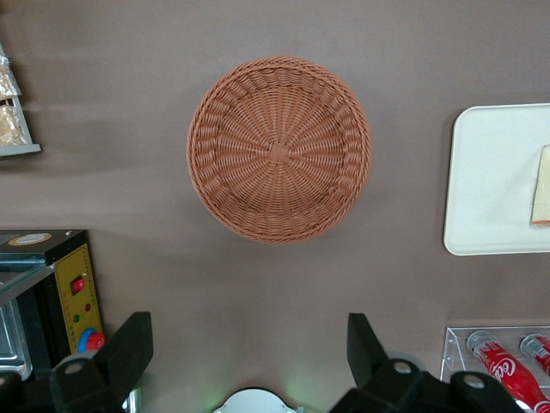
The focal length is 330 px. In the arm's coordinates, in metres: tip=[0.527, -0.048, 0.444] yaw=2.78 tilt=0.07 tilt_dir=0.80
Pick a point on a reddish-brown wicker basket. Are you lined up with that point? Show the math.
Reddish-brown wicker basket: at (279, 144)
Going straight down, the gripper lands at: (275, 183)
Offset right in the image ≈ 0.007 m
Offset up in the image ≈ 0.068 m
Image right, in the arm's axes = (cos(yaw), sin(yaw)) = (cos(2.78), sin(2.78)) = (-0.935, 0.354)
Image up, in the arm's axes = (-sin(yaw), cos(yaw)) = (-0.354, -0.935)
Move = offset right × image right + offset up × image up = 0.007 × (-0.935, 0.354) + 0.068 × (-0.354, -0.935) = (-0.031, -0.061) m
Goal = tip + move = (0.527, -0.048) + (-0.031, -0.061) = (0.496, -0.109) m
Distance to move = √((-0.031)² + (-0.061)²) = 0.068 m
Lined up (within 0.02 m)? 0.068 ≥ 0.02, so no
